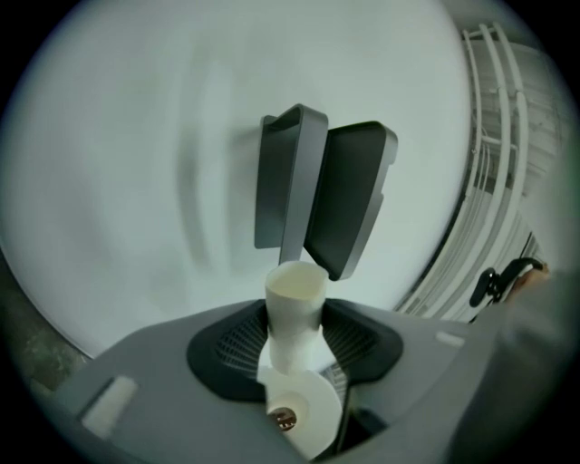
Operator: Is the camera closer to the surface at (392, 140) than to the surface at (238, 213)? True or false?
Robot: True
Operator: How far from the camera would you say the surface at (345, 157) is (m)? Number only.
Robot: 0.124
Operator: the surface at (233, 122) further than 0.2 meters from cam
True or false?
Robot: False
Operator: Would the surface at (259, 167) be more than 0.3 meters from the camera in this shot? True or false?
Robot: False
